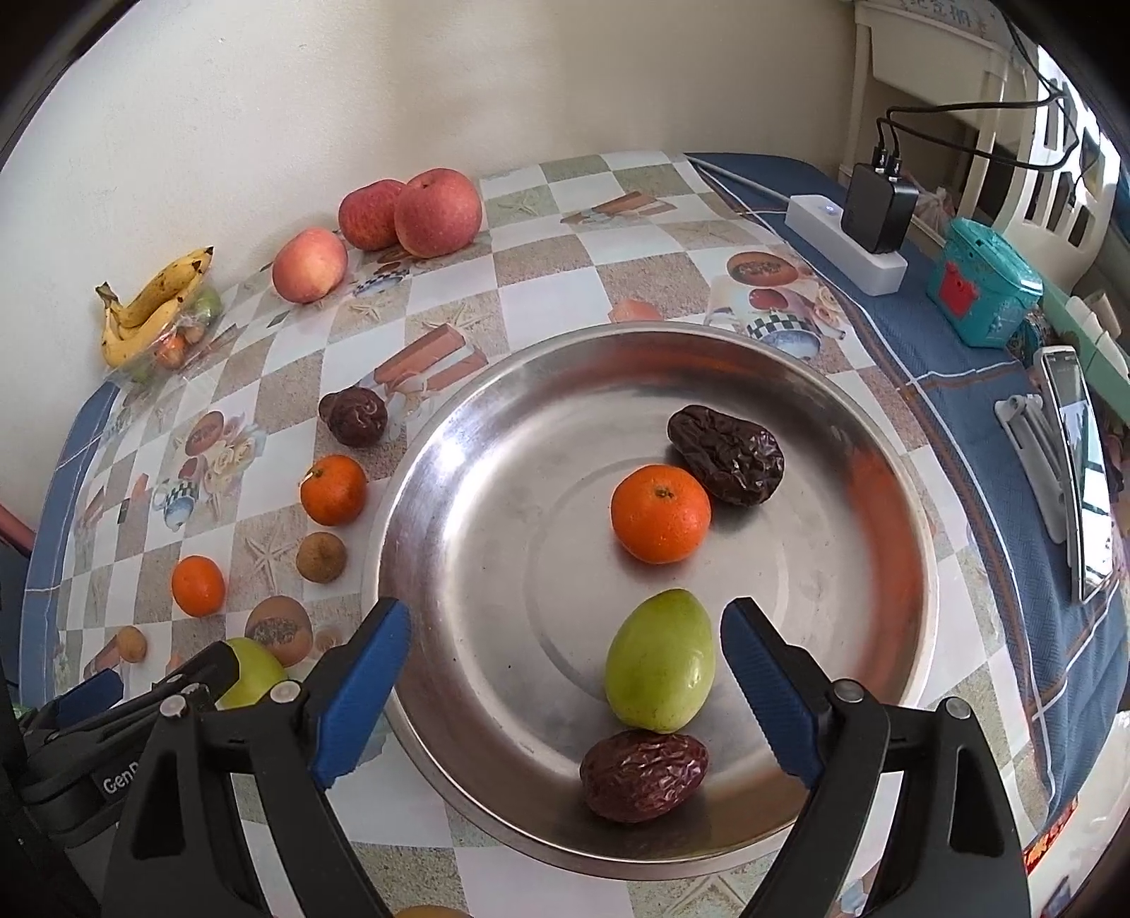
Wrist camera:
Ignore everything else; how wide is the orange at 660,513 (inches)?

About 1.5 inches.

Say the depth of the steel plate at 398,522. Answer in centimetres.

About 17.0 centimetres.

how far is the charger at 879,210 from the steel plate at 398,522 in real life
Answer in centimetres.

About 35.8 centimetres.

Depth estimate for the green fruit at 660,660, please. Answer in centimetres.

About 12.7 centimetres.

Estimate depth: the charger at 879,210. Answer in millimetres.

About 195 millimetres.

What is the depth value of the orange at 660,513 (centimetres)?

About 15.4 centimetres.

